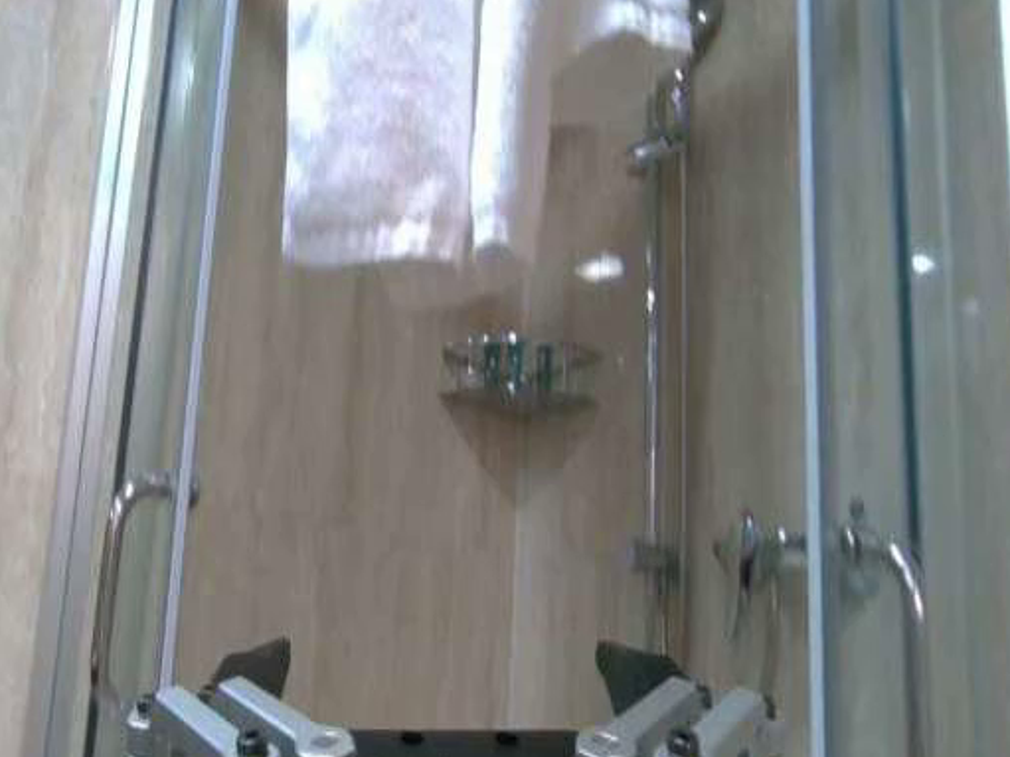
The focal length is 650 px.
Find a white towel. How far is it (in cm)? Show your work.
Position in the image: (380, 32)
Edges: (288, 111), (471, 116)
Apparent span = √((471 - 288)² + (116 - 111)²) = 183 px
Physical span ≈ 10.4 cm
Depth = focal length × physical span / apparent span = 650 × 10.4 / 183 = 36.9 cm
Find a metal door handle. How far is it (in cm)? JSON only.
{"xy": [860, 544], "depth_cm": 44.1}
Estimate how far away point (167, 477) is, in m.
0.560
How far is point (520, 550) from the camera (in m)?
1.312
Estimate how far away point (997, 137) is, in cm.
42.1
